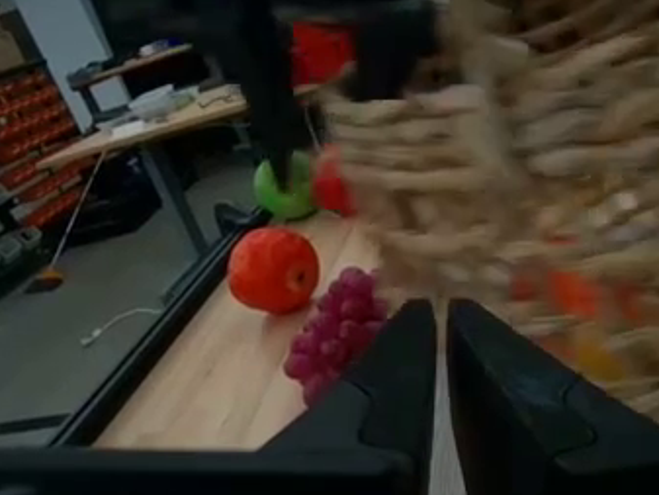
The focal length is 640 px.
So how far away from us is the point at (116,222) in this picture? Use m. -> 4.300 m
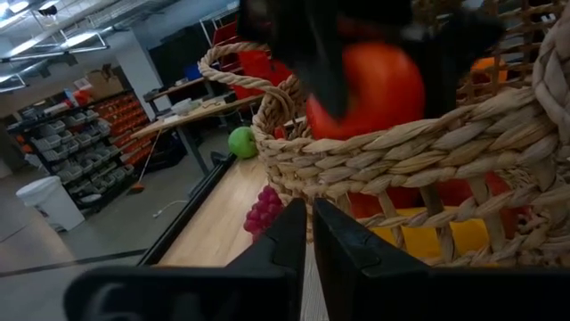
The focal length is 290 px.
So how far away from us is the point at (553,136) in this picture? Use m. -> 0.112 m
